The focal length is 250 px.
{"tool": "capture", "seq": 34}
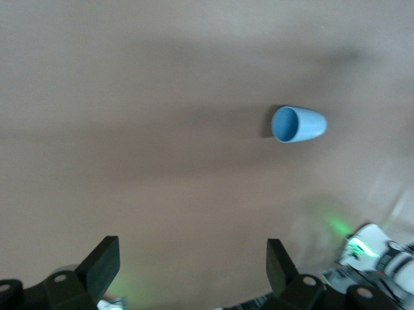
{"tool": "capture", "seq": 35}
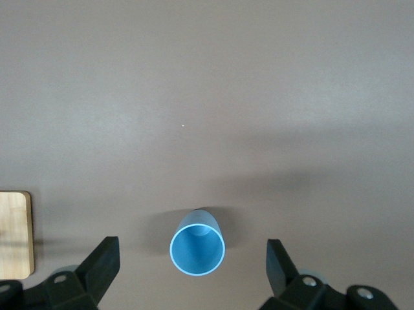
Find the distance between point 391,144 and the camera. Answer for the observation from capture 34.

80.1cm

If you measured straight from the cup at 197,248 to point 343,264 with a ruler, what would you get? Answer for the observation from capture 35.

28.8cm

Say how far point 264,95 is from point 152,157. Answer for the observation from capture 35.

22.6cm

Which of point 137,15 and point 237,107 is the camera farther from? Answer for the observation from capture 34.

point 237,107

